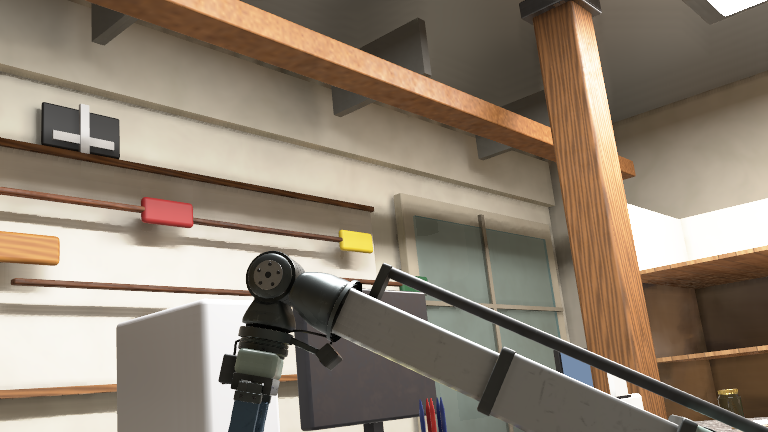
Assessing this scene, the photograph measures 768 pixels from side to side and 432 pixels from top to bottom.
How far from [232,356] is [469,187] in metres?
4.828

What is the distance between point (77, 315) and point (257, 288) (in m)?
2.422

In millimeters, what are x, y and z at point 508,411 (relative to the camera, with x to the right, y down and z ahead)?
(140, 220, 832)

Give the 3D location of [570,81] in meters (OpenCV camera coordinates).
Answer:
(0.949, -0.684, 3.753)

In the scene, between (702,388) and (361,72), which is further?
(702,388)

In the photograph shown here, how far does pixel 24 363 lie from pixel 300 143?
2.017 m

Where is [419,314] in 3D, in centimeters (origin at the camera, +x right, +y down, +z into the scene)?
(11.1, 30.8, 230.8)

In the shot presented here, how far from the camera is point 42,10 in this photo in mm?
3283

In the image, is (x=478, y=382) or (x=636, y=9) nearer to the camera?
(x=478, y=382)

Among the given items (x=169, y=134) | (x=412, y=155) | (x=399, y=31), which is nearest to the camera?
(x=169, y=134)

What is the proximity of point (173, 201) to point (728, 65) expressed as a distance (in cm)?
406.8

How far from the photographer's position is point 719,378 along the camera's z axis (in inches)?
181.46

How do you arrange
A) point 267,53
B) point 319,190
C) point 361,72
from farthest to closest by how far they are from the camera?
point 319,190
point 361,72
point 267,53

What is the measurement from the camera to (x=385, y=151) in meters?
4.884

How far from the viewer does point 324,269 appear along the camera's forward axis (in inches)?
164.92

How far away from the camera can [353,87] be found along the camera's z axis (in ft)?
10.942

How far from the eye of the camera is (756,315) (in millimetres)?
4509

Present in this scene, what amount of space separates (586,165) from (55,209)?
8.035ft

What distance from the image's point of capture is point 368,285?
4432 millimetres

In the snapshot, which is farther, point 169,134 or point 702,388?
point 702,388

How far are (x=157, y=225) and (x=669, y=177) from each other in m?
4.121

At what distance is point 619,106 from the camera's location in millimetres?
5874

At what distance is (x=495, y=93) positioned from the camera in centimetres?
536.4
